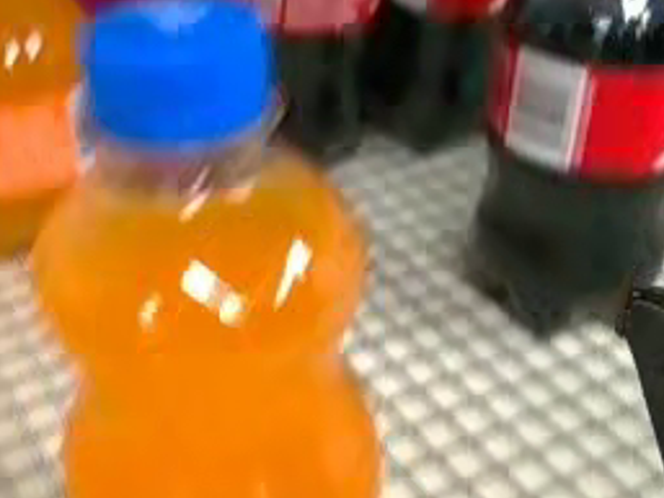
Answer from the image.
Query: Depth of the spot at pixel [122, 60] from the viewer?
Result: about 143 mm
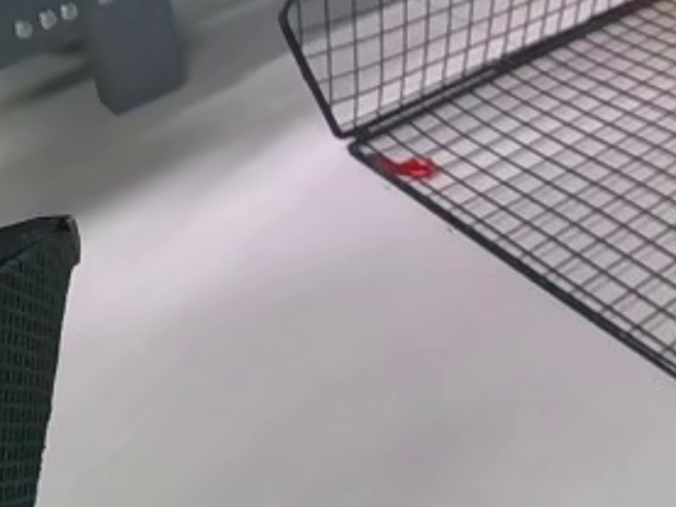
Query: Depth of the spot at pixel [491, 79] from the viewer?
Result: about 445 mm
